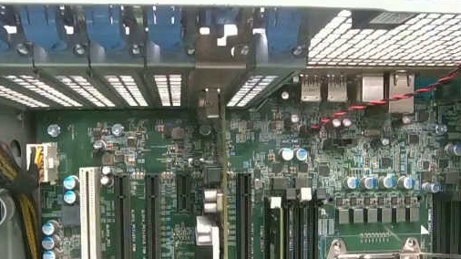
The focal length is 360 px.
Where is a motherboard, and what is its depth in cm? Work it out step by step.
Pixel: (312, 208)
Edge pixels: (42, 210), (433, 216)
Apparent size = √((433 − 42)² + (216 − 210)²) = 391 px
Real size ≈ 27.7 cm
Distance from the camera = focal length × real size / apparent size = 360 × 27.7 / 391 = 25.5 cm
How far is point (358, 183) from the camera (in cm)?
25.2
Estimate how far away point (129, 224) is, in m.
0.24
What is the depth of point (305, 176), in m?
0.25
